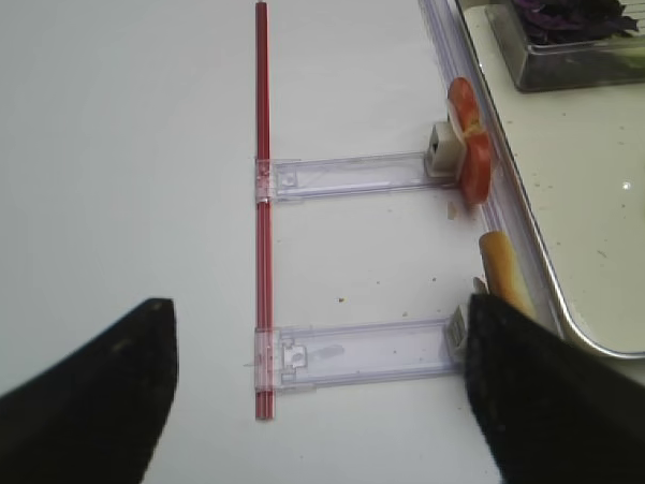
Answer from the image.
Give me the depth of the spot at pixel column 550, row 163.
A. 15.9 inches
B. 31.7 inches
A.
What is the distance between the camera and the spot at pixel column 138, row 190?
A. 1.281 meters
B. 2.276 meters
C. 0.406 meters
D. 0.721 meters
C.
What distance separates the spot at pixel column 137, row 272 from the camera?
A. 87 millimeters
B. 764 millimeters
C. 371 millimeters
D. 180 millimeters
C.
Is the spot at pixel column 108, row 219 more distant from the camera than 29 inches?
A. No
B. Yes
A.
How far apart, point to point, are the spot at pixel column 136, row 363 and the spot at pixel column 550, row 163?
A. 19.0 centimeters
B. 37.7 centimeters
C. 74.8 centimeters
B.
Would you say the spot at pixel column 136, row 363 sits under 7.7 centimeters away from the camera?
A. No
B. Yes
A.
